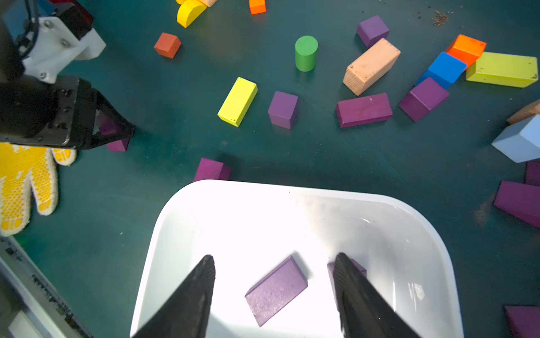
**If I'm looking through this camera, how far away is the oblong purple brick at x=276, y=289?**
195 millimeters

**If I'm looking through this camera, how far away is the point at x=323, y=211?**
214 millimeters

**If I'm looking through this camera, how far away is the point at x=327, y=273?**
204 millimeters

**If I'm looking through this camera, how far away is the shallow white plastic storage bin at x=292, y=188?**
168 millimeters

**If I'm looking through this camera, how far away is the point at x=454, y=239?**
198 millimeters

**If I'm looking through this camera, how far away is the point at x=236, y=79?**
286 millimeters

